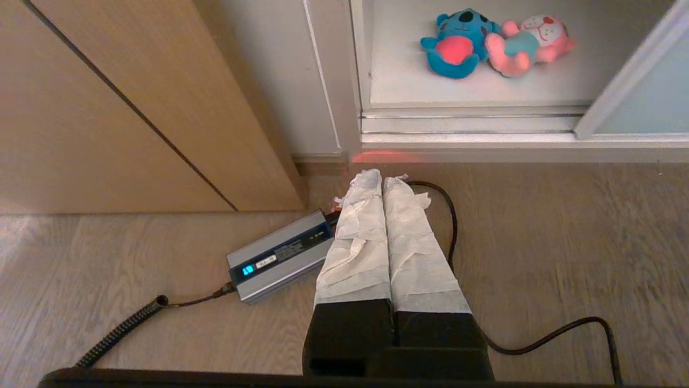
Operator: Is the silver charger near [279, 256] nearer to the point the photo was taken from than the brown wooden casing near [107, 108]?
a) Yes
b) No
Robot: b
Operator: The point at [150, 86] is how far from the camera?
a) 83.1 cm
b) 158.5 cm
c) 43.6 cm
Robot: c
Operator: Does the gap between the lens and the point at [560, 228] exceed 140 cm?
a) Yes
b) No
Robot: b
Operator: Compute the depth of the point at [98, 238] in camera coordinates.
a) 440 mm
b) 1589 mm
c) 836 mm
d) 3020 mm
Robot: c
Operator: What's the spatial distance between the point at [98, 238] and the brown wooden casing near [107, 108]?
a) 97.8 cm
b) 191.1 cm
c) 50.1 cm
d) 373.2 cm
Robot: c
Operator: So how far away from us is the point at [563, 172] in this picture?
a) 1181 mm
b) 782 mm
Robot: b
